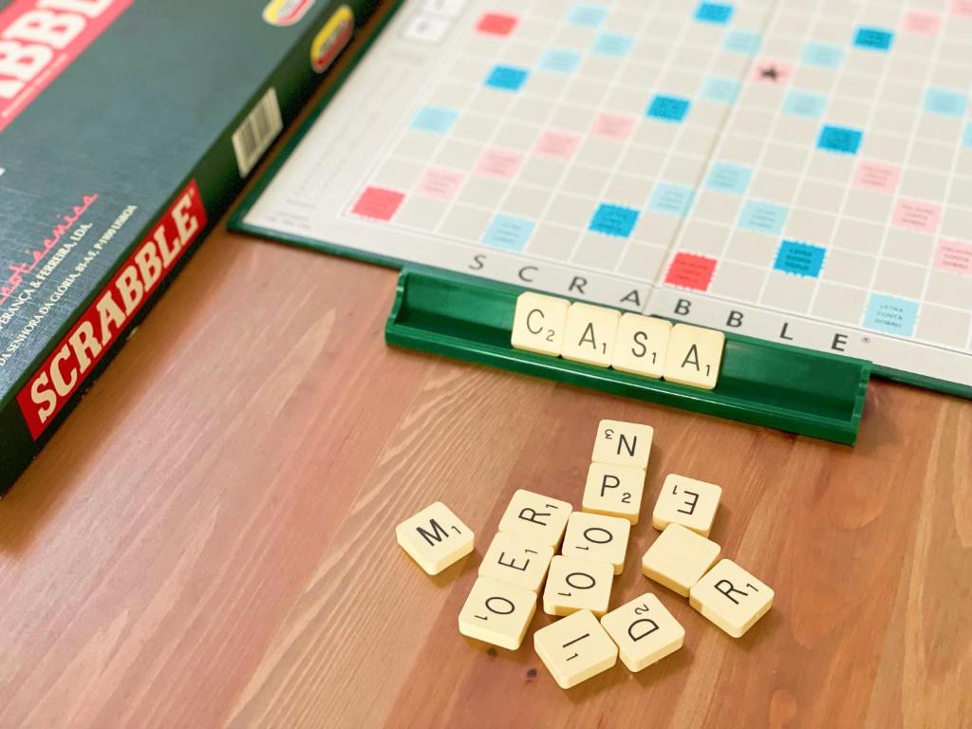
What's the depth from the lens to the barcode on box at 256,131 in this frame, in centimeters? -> around 62 cm
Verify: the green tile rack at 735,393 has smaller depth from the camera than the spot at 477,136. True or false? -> true
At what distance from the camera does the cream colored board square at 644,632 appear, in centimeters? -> around 48 cm
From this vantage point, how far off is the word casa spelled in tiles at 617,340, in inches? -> around 21 in
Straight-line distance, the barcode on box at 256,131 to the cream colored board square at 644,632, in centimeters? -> around 26 cm
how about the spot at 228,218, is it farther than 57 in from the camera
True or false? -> false
